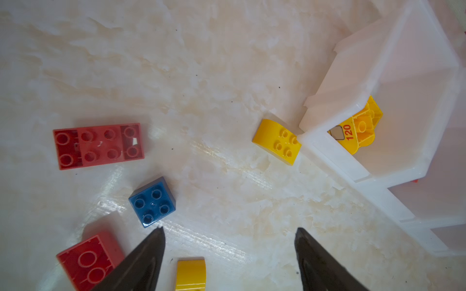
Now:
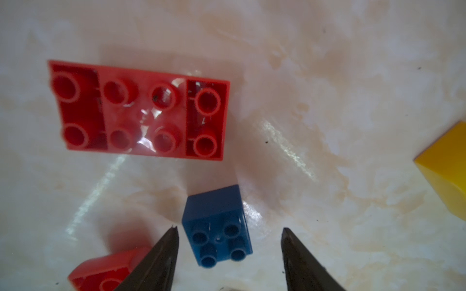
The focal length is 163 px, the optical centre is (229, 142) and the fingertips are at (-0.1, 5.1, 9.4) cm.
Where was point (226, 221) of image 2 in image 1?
[153, 190]
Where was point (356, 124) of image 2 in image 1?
[215, 130]
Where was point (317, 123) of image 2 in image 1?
[195, 134]
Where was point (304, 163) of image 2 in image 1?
[196, 155]
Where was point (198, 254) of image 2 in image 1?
[140, 215]
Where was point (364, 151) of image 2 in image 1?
[225, 142]
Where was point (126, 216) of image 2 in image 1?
[95, 203]
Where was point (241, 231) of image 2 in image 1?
[164, 195]
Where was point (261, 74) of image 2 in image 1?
[159, 117]
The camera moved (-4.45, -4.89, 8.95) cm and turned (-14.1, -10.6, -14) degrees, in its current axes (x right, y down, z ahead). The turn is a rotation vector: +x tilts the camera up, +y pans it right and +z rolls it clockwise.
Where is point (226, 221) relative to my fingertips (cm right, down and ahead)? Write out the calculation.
In image 1: (153, 190)
Lens distortion: small
Without the rotation = (153, 190) rotated by (14.1, 10.6, 14) degrees = (185, 133)
Disparity in y = 133 − 221 = -88 px
Pixels from centre = 133 − 142 = -9 px
Depth = (focal length × move down − pixels from centre × move ahead) / disparity = (163 × (-4.89) − (-9) × 8.95) / (-88) = (-797.07 − (-80.55)) / (-88) = -716.52 / (-88) = 8.1 cm
Right of the camera ≈ -0.2 cm
Down from the camera ≈ 3.7 cm
From the fingertips = (right, down, depth) − fingertips = (-0.2, 3.7, 8.1) − (-0.1, 5.1, 9.4) = (-0.1, -1.4, -1.3) cm
Would the fingertips close on that exact spot? maybe
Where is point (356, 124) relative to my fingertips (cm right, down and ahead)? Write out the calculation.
In image 1: (215, 130)
Lens distortion: small
Without the rotation = (215, 130) rotated by (14.1, 10.6, 14) degrees = (254, 89)
Disparity in x = 254 − 356 = -102 px
Pixels from centre = 254 − 229 = 25 px
Depth = (focal length × move right − pixels from centre × move ahead) / disparity = (163 × (-4.45) − 25 × 8.95) / (-102) = (-725.35 − 223.75) / (-102) = -949.1 / (-102) = 9.3 cm
Right of the camera = (x − centre x) × depth / focal length = (356 − 229) × 9.3 / 163 = 7.2 cm
Down from the camera = (y − centre y) × depth / focal length = (124 − 142) × 9.3 / 163 = -1.0 cm
From the fingertips = (right, down, depth) − fingertips = (7.2, -1.0, 9.3) − (-0.1, 5.1, 9.4) = (7.3, -6.1, -0.1) cm
Would the fingertips close on that exact spot? no
